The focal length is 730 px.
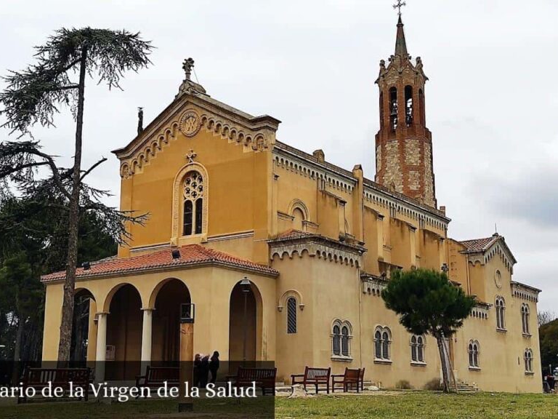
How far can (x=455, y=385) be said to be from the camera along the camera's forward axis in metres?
36.1

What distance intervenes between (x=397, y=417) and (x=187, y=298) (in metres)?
20.2

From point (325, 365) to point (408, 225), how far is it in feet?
43.9

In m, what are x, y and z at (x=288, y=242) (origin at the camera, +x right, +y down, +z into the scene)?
(0.40, 1.45, 32.13)

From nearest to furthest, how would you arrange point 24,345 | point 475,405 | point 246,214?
point 475,405 < point 246,214 < point 24,345

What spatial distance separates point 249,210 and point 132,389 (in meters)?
12.7

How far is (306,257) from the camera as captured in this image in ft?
104

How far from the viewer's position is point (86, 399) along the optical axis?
19.9 meters

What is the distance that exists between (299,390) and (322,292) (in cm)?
573

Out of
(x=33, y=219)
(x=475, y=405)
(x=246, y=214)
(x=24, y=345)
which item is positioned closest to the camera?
(x=475, y=405)

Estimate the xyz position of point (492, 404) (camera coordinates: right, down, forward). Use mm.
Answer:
(6155, 5632, 21036)

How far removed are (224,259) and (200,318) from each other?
8.50 feet

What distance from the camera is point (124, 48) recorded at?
1079 inches

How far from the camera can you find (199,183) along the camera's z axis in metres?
35.7

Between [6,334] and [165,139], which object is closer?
[165,139]

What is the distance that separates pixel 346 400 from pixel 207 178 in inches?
639

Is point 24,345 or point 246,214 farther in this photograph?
point 24,345

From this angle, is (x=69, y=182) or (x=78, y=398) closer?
(x=78, y=398)

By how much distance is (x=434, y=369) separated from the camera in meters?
38.9

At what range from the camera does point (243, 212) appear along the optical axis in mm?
33585

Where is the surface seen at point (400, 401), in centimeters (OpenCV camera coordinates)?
(359, 564, 2156)

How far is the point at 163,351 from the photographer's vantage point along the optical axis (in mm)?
34652

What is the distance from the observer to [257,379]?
22243mm
